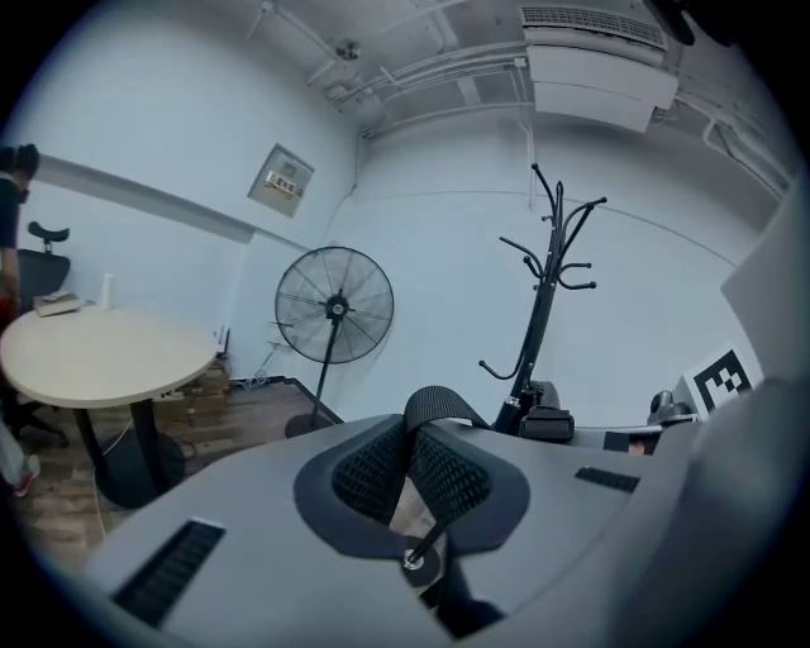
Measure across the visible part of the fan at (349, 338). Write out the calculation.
True span ≈ 74.6 cm
Edge pixels: (288, 343), (384, 336)
Span in the image = √((384 - 288)² + (343 - 336)²) = 96 px
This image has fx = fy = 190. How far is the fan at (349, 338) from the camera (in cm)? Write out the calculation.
Distance = focal length · true span / span in the image = 190 · 74.6 / 96 = 147.6 cm
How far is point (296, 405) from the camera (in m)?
1.84
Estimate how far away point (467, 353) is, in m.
1.23
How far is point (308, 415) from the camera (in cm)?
169.3
